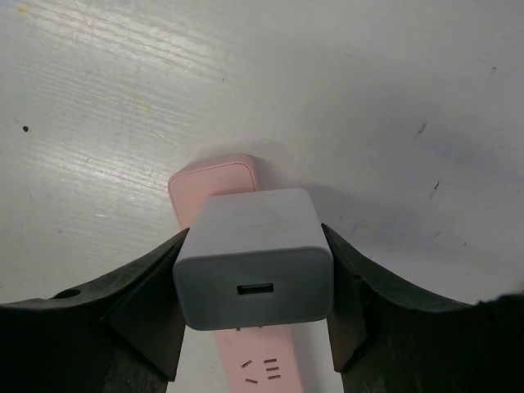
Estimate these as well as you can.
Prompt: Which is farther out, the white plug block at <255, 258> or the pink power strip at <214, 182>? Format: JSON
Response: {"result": "pink power strip"}

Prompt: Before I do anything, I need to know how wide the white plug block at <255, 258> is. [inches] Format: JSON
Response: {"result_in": 2}

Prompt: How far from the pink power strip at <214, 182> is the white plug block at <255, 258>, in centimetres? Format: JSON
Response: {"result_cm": 6}

